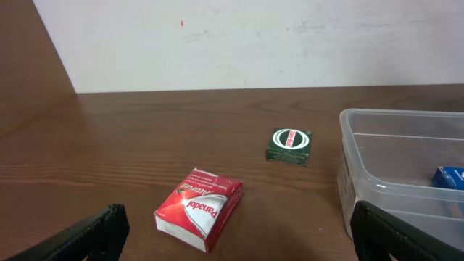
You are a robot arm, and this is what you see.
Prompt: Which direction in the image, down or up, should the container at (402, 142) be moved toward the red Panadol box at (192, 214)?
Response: Down

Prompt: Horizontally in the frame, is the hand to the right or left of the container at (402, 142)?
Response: Left

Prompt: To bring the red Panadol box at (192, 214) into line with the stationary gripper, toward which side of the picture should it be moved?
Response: Right

